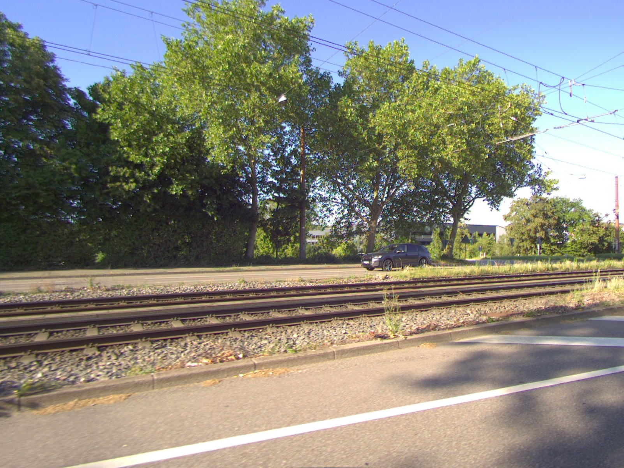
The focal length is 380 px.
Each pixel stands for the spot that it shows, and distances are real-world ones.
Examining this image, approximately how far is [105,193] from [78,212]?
189 cm

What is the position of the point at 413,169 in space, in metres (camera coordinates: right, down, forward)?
(7.18, -4.35, 26.74)

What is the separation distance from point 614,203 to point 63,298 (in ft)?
223

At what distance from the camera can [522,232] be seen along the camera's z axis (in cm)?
7046

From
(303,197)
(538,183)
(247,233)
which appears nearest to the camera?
(247,233)

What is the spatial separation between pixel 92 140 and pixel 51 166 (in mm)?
3429

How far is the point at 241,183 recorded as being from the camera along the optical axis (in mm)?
28719

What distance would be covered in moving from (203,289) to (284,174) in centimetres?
2437

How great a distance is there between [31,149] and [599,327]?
29.0 m

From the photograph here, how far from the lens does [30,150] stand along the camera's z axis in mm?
23401

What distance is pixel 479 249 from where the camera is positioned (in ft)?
238

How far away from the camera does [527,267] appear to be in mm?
19659

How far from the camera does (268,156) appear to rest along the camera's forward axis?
36.2 m

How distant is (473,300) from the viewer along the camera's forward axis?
31.1ft

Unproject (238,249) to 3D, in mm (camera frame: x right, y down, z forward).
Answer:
(-5296, 1119, 28402)

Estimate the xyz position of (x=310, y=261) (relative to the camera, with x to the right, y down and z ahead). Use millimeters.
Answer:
(-79, 2031, 29052)

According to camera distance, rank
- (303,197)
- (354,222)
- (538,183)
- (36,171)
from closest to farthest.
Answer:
1. (36,171)
2. (303,197)
3. (538,183)
4. (354,222)

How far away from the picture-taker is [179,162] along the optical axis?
2495 centimetres

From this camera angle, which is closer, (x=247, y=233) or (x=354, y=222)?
(x=247, y=233)

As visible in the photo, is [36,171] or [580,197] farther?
[580,197]

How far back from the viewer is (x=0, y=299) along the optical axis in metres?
9.44

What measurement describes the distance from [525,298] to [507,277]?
5939 millimetres

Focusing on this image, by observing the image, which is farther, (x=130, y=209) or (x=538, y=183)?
(x=538, y=183)
